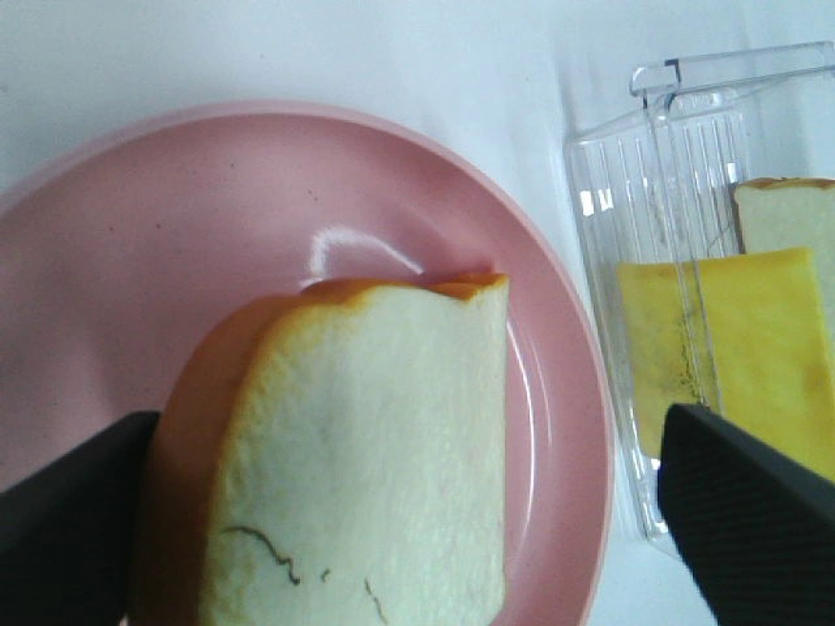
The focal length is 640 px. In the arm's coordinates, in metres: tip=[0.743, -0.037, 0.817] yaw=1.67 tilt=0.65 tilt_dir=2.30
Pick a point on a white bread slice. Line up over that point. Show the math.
White bread slice: at (784, 214)
Going straight down, the gripper lands at: (278, 395)
Gap right in the image ≈ 0.226 m
Gap up in the image ≈ 0.065 m
Image right, in the arm's axes = (cos(yaw), sin(yaw)) = (cos(1.67), sin(1.67)) = (-0.099, 0.995)
Image up, in the arm's axes = (-sin(yaw), cos(yaw)) = (-0.995, -0.099)
Move = gap right × image right + gap up × image up = 0.226 × (-0.099, 0.995) + 0.065 × (-0.995, -0.099) = (-0.087, 0.218) m
Target = tip + move = (0.743, -0.037) + (-0.087, 0.218) = (0.656, 0.181) m
Length of the move = √((-0.087)² + 0.218²) = 0.235 m
Lined up to begin with (within 0.02 m)? 0.235 ≥ 0.02, so no
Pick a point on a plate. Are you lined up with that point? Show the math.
Plate: at (196, 211)
Going straight down, the gripper lands at: (278, 395)
Gap right in the image ≈ -0.023 m
Gap up in the image ≈ 0.050 m
Image right, in the arm's axes = (cos(yaw), sin(yaw)) = (cos(1.67), sin(1.67)) = (-0.099, 0.995)
Image up, in the arm's axes = (-sin(yaw), cos(yaw)) = (-0.995, -0.099)
Move = gap right × image right + gap up × image up = -0.023 × (-0.099, 0.995) + 0.050 × (-0.995, -0.099) = (-0.047, -0.028) m
Target = tip + move = (0.743, -0.037) + (-0.047, -0.028) = (0.696, -0.065) m
Length of the move = √((-0.047)² + (-0.028)²) = 0.055 m
Lined up (within 0.02 m)? 0.055 ≥ 0.02, so no
